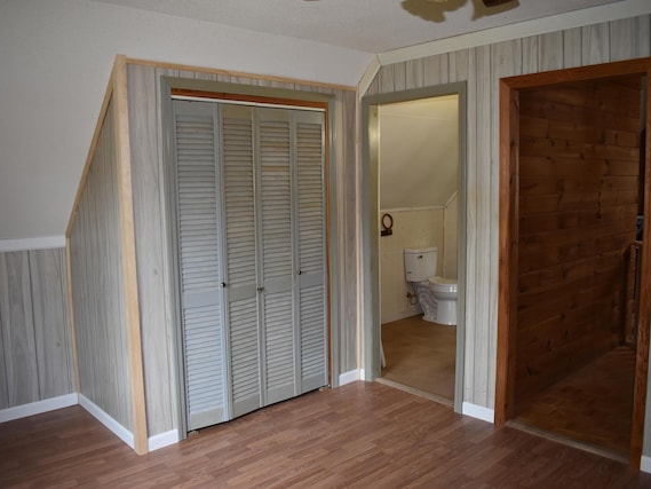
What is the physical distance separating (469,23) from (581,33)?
1.92 feet

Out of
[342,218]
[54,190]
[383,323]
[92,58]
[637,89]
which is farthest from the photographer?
[383,323]

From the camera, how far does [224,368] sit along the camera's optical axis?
334 cm

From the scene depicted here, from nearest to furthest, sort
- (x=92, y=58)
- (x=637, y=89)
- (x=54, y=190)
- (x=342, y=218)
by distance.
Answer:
(x=92, y=58), (x=54, y=190), (x=342, y=218), (x=637, y=89)

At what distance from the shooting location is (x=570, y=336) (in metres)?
4.15

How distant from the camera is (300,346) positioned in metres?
3.75

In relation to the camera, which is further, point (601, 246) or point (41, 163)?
point (601, 246)

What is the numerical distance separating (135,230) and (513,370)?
2408 millimetres

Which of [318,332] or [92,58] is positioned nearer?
[92,58]

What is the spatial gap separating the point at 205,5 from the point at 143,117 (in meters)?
0.67

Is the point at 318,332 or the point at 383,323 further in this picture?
the point at 383,323

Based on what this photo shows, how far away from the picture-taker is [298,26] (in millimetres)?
3137

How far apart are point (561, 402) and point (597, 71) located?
2.12m

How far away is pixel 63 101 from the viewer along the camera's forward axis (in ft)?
9.11

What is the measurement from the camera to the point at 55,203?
337 centimetres

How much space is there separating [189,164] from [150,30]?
0.72 m

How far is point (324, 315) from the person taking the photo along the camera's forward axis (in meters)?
3.87

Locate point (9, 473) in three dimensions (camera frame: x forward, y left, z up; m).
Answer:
(2.85, 1.66, -1.20)

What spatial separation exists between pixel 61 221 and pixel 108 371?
40.7 inches

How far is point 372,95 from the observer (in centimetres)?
390

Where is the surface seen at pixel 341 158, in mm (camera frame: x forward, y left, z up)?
(3879, -113, 607)

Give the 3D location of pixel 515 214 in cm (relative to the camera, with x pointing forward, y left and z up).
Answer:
(333, -115, 18)

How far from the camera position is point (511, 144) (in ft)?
10.6
